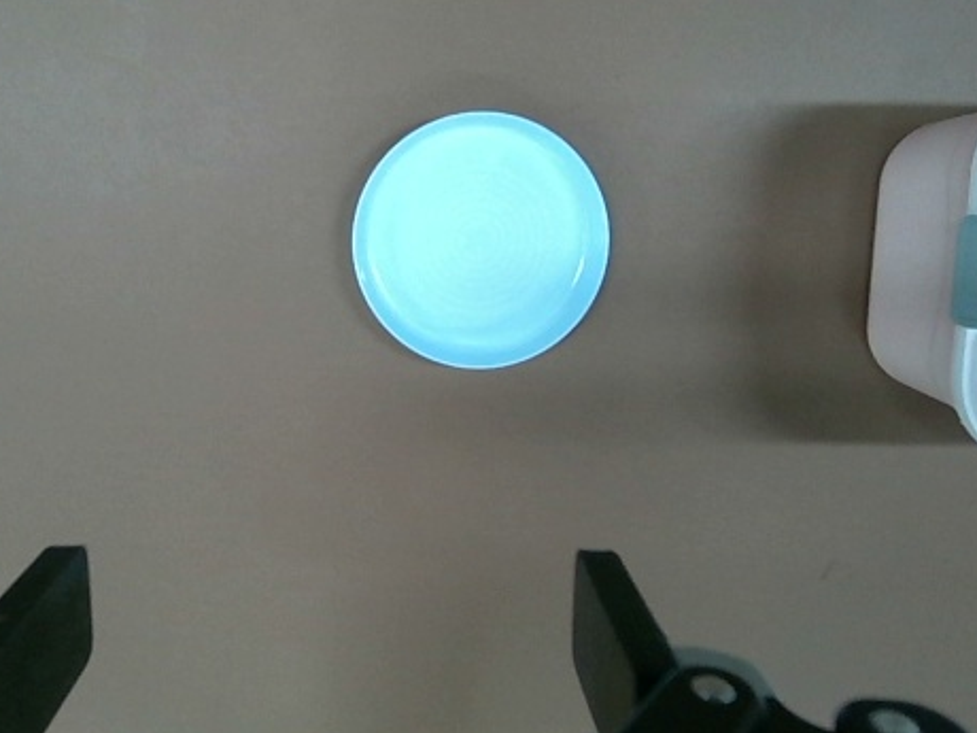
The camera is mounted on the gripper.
Is the light blue plate's width under 78 mm?
1) Yes 2) No
Answer:
2
